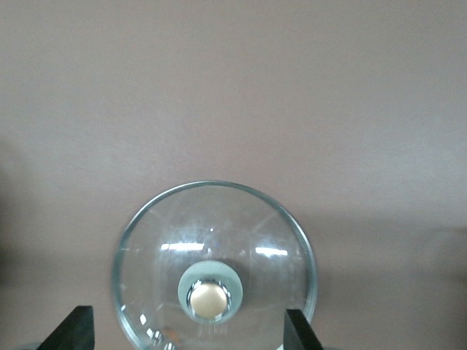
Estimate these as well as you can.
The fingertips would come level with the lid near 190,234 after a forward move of 22.0 cm.
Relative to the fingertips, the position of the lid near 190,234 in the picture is higher.
